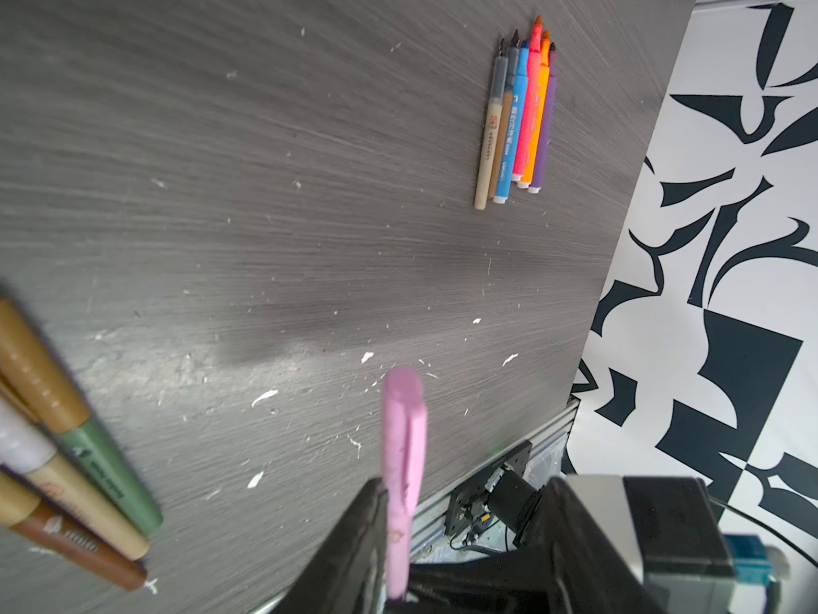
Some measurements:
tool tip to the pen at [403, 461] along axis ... 0.017 metres
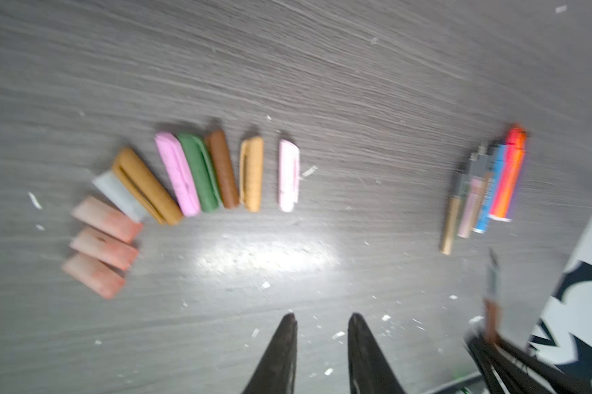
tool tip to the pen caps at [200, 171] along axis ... 0.101 metres
